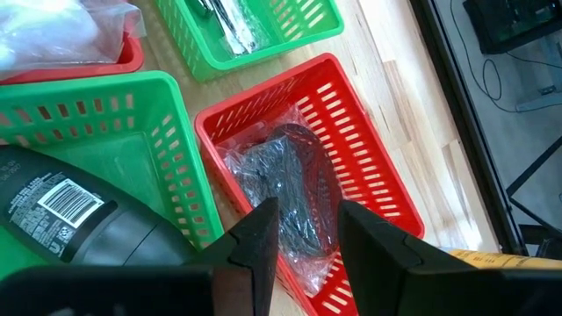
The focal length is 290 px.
Compared to the barcode, does the red basket at pixel x=313, y=87 lie to the left or the right in this wrist-camera image? right
To reach where the red basket at pixel x=313, y=87 sits, must the barcode move closer to the camera or farther from the camera? farther
Down or up in the picture: which way must the barcode go to end up at the red basket at pixel x=313, y=87? up
